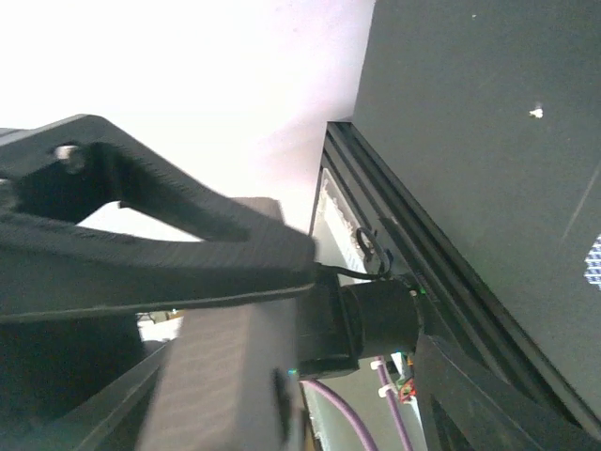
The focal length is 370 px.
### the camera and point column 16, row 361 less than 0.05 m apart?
No

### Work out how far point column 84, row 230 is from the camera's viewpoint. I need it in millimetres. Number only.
66

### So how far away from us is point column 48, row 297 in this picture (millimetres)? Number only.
64

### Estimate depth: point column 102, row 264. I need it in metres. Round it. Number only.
0.06

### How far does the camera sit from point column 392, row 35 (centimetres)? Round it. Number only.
35

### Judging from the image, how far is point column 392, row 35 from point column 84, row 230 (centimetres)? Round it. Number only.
36

